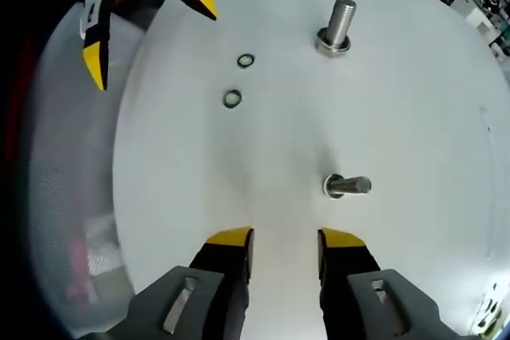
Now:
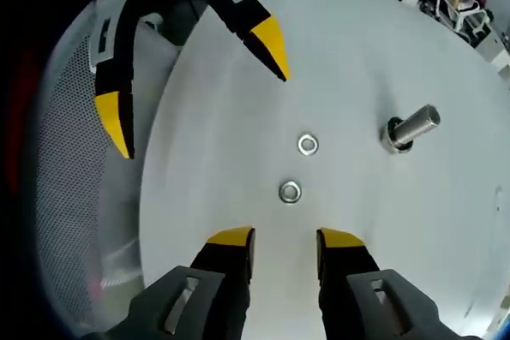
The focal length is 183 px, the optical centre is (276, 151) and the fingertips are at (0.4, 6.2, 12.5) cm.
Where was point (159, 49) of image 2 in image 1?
[130, 32]
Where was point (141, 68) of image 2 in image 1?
[115, 47]
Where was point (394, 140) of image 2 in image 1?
[331, 44]
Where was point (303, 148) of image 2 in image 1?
[243, 63]
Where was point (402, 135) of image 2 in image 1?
[334, 35]
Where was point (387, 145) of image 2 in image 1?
[324, 50]
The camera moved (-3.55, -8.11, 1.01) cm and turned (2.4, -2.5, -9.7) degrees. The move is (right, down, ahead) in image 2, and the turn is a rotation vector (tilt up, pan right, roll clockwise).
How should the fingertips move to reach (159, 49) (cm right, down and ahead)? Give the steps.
Same point in image 1: (130, 32)
Lens distortion: too large to triangulate
Depth by eye ≈ 17.5 cm
Right of the camera ≈ -15.2 cm
Down from the camera ≈ -13.3 cm
From the fingertips = (right, down, depth) - fingertips = (-15.2, -13.3, 17.5) - (0.4, 6.2, 12.5) = (-15.6, -19.5, 5.0) cm
Between the fingers? no
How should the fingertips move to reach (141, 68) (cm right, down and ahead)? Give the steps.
Same point in image 1: (115, 47)
Lens distortion: too large to triangulate
Depth by eye ≈ 16.1 cm
Right of the camera ≈ -16.4 cm
Down from the camera ≈ -10.0 cm
From the fingertips = (right, down, depth) - fingertips = (-16.4, -10.0, 16.1) - (0.4, 6.2, 12.5) = (-16.8, -16.2, 3.6) cm
Between the fingers? no
